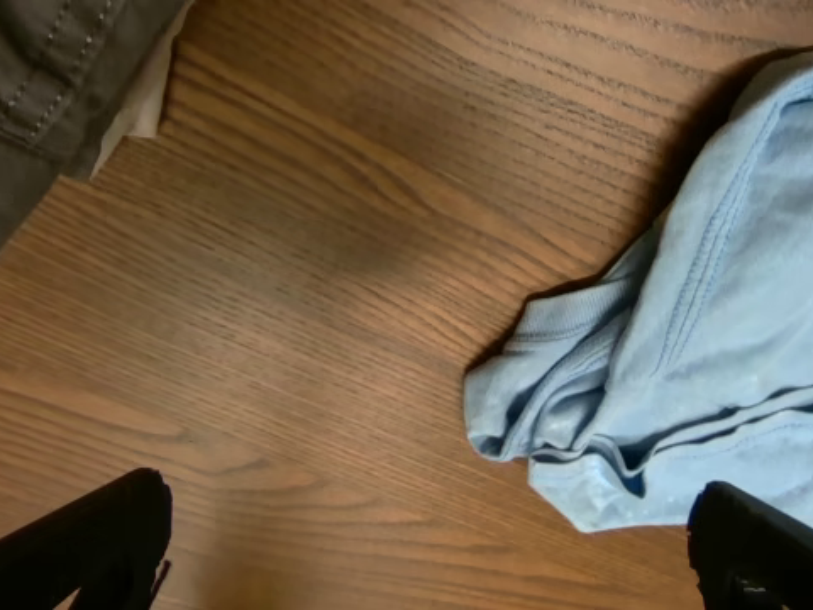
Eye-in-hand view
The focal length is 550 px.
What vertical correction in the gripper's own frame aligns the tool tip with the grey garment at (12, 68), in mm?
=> 67 mm up.
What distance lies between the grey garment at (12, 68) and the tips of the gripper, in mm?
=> 127 mm.
